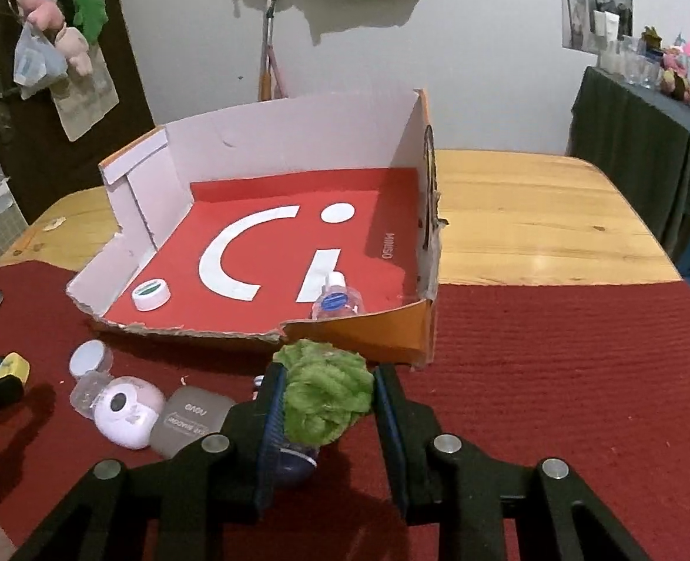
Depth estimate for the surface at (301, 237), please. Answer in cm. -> Approximately 32.4 centimetres
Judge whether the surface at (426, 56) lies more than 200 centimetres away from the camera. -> No
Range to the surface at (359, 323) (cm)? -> Approximately 17.4 centimetres
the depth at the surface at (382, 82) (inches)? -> Approximately 46.2 inches
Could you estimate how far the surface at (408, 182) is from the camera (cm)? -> Approximately 34.2 centimetres
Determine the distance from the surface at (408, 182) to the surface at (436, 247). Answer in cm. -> Approximately 15.7 centimetres
